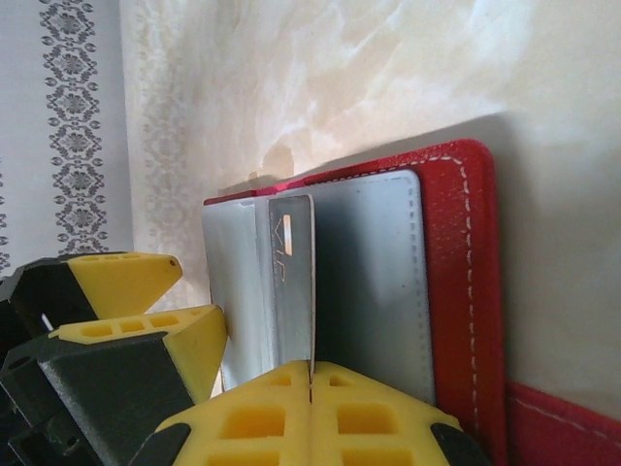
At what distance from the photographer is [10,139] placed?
55.4 centimetres

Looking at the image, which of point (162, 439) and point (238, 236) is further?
point (238, 236)

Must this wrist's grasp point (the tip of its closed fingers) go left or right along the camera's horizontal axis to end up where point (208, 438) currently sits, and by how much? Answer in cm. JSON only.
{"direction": "left", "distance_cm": 1.7}

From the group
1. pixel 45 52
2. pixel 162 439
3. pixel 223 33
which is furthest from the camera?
pixel 45 52

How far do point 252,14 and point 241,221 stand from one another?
0.081m

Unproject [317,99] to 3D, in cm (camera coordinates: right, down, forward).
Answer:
(0.2, -4.0, 11.1)

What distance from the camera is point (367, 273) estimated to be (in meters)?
0.090

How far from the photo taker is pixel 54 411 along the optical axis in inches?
4.77

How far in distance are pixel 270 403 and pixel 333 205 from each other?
51mm

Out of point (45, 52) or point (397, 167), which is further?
point (45, 52)

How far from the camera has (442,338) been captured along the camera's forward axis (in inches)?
2.87

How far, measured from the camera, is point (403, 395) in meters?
0.073

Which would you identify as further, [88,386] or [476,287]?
[88,386]

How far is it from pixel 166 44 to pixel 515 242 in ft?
0.999

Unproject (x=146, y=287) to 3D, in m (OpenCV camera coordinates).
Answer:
(-0.105, 0.032, 0.242)

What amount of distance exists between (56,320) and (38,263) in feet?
0.114

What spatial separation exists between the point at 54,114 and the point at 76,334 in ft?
1.934

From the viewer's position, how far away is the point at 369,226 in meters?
0.087

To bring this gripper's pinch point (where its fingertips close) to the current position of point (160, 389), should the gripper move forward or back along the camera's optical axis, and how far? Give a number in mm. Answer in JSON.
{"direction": "forward", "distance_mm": 40}

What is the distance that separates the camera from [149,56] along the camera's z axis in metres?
0.354

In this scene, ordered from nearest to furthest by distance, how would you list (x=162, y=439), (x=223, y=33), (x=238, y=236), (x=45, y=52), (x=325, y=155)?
(x=162, y=439) < (x=325, y=155) < (x=238, y=236) < (x=223, y=33) < (x=45, y=52)

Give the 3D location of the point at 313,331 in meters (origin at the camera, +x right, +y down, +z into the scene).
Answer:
(0.001, 0.024, 0.096)

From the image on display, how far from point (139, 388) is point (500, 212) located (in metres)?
0.125

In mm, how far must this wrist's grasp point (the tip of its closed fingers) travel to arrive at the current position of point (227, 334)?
87

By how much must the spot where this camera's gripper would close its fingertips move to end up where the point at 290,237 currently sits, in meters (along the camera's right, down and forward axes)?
(-0.006, -0.035, 0.018)

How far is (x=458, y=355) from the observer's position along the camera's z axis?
70mm

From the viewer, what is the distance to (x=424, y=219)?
74mm
